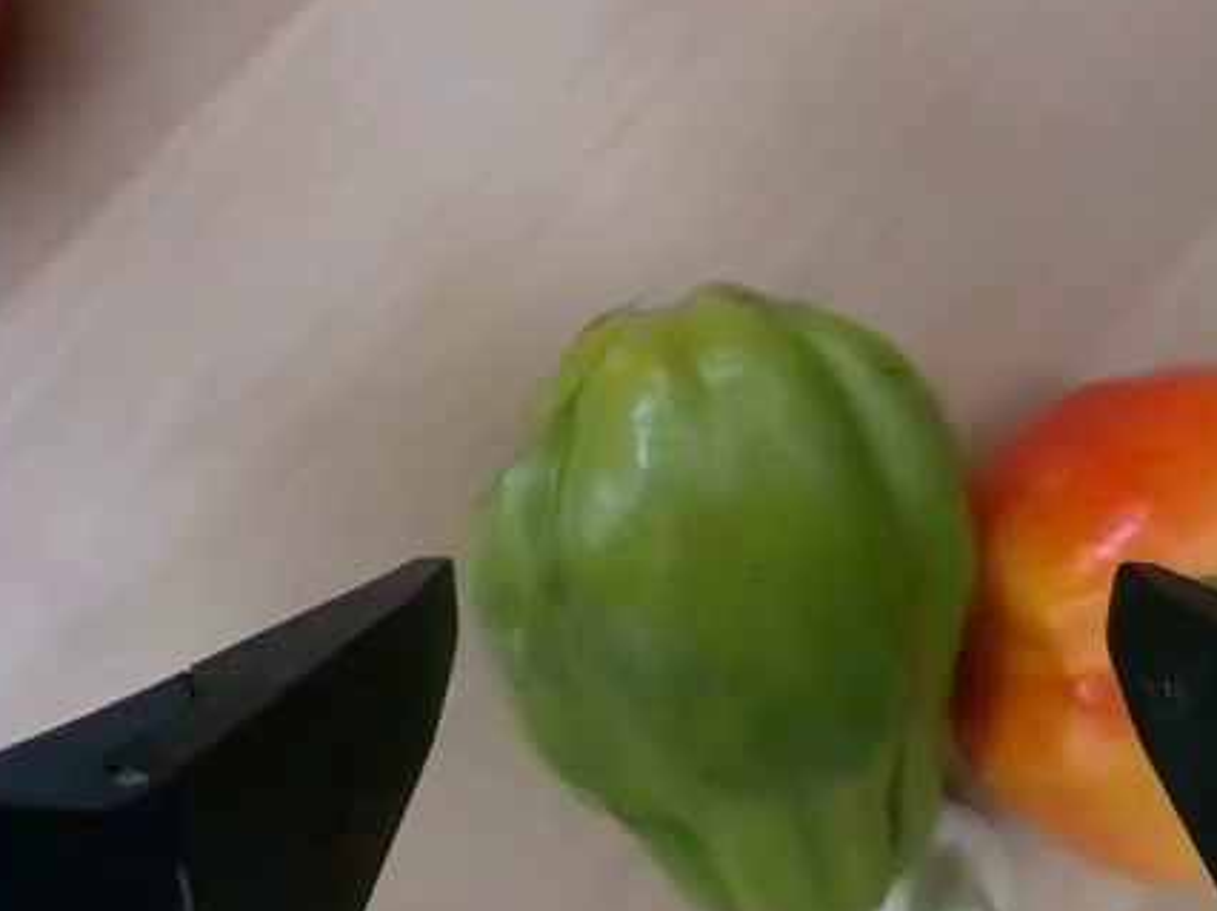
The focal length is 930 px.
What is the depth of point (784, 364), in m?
0.11
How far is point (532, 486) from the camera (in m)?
0.12
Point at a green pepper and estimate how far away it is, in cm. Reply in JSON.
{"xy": [727, 635], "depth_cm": 11.0}
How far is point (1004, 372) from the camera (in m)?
0.17
